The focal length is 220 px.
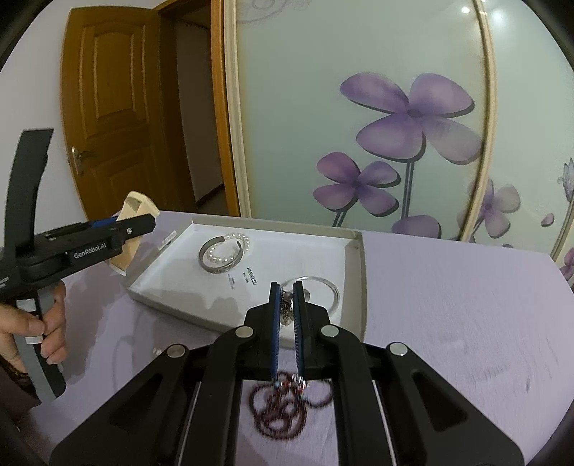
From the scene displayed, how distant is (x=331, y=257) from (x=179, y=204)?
1741mm

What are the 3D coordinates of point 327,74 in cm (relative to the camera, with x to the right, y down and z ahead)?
(11.4, -44.6, 49.7)

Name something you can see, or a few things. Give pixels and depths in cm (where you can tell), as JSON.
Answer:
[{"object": "clear bangle", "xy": [322, 286]}, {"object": "silver bangle", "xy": [224, 252]}, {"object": "lilac table", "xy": [448, 323], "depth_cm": 19.2}, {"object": "dark red bead necklace", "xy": [283, 412]}, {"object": "wooden door", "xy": [107, 107]}]

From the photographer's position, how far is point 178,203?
1.713m

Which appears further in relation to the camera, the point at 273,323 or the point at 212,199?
the point at 212,199

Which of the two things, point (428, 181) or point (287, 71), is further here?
point (428, 181)

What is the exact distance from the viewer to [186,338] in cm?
20.2

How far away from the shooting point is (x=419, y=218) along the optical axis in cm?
64.8

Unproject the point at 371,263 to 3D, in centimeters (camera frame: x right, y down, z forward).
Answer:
(12.0, 4.4, 29.6)

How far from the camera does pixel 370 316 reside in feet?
0.725

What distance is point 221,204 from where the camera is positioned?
7.670 feet

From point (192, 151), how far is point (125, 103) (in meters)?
0.950

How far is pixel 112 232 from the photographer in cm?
11.7

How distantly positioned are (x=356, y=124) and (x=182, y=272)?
57.2 centimetres

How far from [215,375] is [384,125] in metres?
0.666

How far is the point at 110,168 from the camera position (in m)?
1.003

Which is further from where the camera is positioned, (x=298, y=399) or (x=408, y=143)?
(x=408, y=143)

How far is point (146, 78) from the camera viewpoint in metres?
1.050
